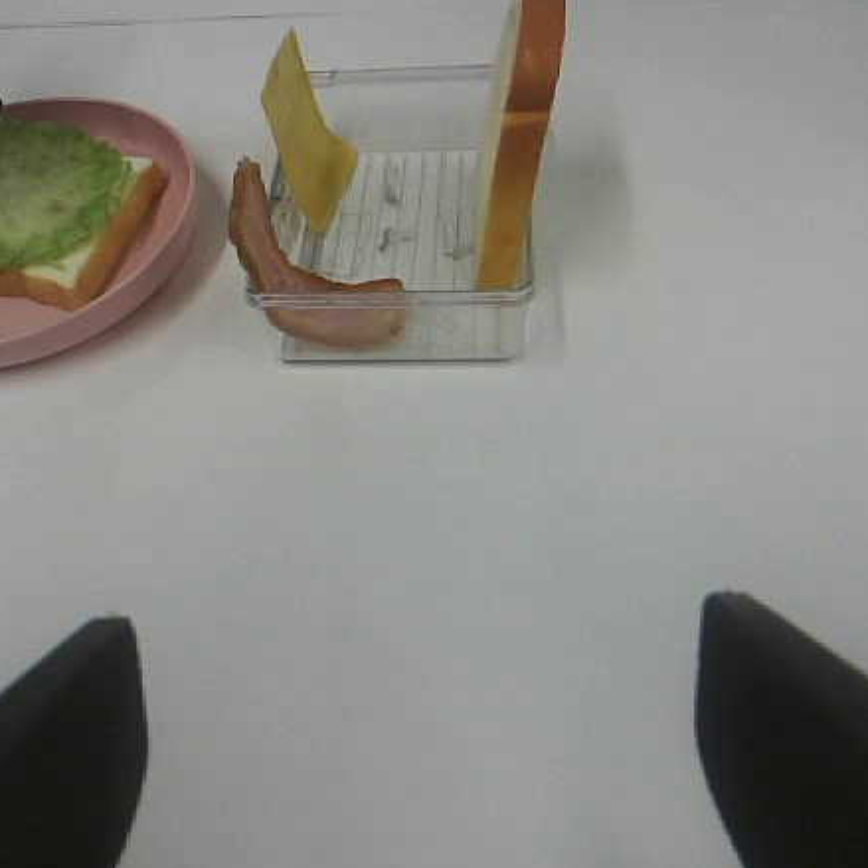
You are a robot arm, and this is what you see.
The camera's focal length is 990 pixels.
Is the gripper lined up with the brown bacon strip to within 40 mm? Yes or no?

No.

side-to-side offset of the bread slice at 70,283 from fingertips
No need to be exact.

157 mm to the left.

How far should the end effector advance along its axis to be level with the brown bacon strip? No need to be exact.

345 mm.

camera to the bread slice at 70,283 distance pls
No need to be exact.

490 mm.

